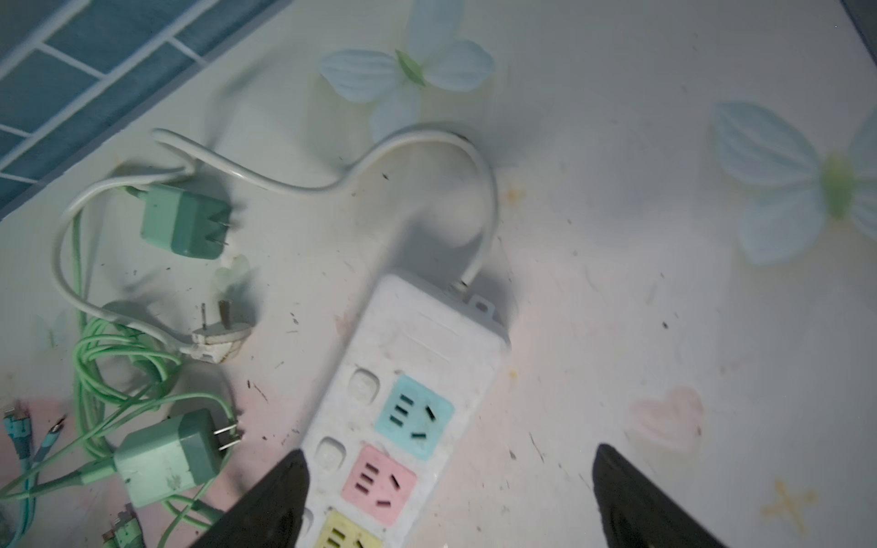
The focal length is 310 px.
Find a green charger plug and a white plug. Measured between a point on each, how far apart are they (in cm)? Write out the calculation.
Green charger plug: at (184, 227), depth ≈ 20.5 cm
White plug: at (217, 339), depth ≈ 21.7 cm
Gap across the image ≈ 7.3 cm
Depth gap = 21.7 − 20.5 = 1.2 cm
Straight-line distance = √(gap across the image² + depth gap²) = √(7.3² + 1.2²) = 7.4 cm
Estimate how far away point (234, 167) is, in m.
0.221
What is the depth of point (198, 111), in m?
0.236
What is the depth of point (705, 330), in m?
0.168
